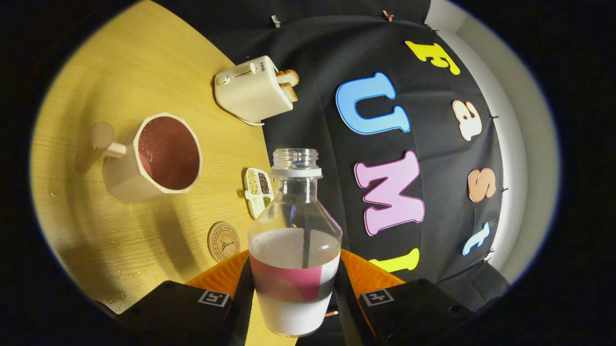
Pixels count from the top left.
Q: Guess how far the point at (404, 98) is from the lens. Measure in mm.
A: ~685 mm
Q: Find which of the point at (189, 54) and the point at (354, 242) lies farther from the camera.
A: the point at (354, 242)
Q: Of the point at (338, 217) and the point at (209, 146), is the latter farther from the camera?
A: no
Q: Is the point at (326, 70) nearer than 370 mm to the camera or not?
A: no
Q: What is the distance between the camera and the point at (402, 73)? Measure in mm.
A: ~682 mm
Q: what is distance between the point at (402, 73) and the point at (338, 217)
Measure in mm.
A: ~848 mm
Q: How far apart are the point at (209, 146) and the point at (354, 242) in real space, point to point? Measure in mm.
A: ~682 mm
